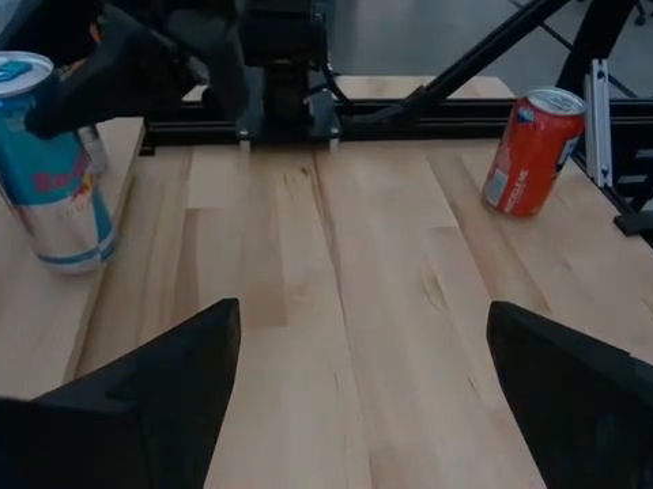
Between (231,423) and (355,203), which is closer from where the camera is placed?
(231,423)

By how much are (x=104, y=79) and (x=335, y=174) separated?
29.9 cm

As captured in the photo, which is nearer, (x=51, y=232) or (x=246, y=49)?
(x=51, y=232)

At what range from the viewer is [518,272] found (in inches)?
16.19

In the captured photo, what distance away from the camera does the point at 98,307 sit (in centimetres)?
36.0

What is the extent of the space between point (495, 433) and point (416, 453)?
0.059 m

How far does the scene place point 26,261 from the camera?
332mm

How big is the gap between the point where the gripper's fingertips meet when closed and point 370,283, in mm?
286

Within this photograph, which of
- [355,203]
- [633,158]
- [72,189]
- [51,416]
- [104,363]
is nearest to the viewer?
[51,416]

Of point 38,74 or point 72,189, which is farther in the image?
point 72,189

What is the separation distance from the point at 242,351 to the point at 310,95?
0.327 m

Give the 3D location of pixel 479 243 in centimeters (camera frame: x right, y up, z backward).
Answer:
(15.3, 0.1, -43.6)

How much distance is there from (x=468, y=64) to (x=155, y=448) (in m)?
0.538

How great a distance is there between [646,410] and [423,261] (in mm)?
359

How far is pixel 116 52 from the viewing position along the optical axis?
233 millimetres

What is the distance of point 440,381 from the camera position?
328 mm

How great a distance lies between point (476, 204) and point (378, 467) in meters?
0.305

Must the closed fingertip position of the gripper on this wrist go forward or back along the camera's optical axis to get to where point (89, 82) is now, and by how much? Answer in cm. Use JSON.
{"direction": "forward", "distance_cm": 12.6}

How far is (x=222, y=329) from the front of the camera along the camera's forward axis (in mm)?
88

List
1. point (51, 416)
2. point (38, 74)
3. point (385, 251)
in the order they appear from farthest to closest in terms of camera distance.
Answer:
1. point (385, 251)
2. point (38, 74)
3. point (51, 416)

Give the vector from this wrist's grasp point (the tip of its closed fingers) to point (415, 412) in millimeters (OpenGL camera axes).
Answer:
(51, -99, -200)

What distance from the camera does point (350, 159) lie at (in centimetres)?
52.9

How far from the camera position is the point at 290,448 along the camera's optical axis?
0.288 m

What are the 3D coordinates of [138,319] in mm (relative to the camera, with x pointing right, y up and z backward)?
(-150, -60, -353)

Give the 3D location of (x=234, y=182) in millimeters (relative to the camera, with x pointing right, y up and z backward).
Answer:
(-100, 68, -485)

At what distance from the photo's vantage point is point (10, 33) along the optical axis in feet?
0.836

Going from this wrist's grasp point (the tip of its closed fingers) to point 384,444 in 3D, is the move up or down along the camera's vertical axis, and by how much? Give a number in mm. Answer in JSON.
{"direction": "down", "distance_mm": 114}
